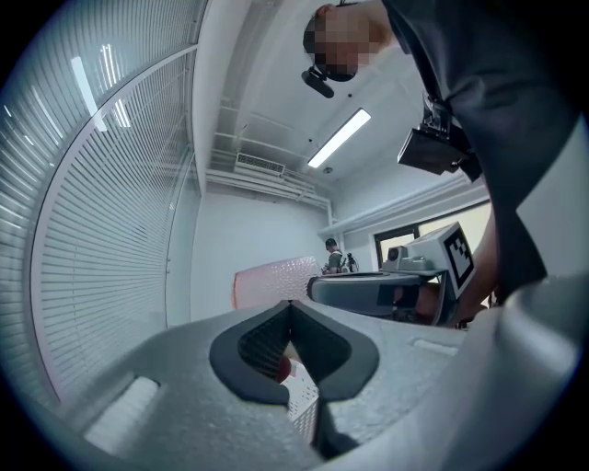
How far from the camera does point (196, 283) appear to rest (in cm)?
193.5

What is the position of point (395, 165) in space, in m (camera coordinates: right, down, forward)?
(1.988, -1.338, 2.202)

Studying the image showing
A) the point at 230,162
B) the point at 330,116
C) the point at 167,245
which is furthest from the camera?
the point at 230,162

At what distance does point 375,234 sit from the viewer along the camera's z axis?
109.19 inches

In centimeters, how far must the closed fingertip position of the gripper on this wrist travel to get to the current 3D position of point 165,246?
132.8

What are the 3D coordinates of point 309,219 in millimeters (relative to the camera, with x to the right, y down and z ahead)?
(422, -362, 3444)

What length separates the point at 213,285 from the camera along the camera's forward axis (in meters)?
2.084

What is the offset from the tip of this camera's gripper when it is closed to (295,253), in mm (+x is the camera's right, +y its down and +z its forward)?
(62, 369, 2897)

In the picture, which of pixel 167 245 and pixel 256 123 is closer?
pixel 167 245

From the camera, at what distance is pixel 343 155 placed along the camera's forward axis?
2589 mm

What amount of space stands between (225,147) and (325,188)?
2404 mm

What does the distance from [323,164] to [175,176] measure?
8.899 feet

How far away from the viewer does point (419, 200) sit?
1696 mm

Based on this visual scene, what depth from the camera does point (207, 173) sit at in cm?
205.1

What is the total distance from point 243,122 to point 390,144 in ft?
9.033

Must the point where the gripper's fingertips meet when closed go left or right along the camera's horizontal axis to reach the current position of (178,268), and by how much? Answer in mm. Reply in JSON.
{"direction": "left", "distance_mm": 1273}

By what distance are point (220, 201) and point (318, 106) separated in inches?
93.04

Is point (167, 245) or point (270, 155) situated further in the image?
point (270, 155)

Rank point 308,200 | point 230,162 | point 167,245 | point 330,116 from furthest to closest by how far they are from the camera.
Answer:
1. point 308,200
2. point 230,162
3. point 330,116
4. point 167,245

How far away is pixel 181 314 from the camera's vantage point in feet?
4.282

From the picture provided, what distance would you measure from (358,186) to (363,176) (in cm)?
25.2

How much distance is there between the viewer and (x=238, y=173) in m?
2.296

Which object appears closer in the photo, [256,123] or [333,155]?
[256,123]

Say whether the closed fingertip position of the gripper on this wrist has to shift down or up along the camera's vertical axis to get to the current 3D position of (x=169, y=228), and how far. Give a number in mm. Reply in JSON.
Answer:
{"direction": "up", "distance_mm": 100}

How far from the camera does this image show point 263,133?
7.000 feet

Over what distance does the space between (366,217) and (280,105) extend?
2367mm

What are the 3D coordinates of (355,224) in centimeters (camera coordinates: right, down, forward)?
(130.7, -20.7, 275.8)
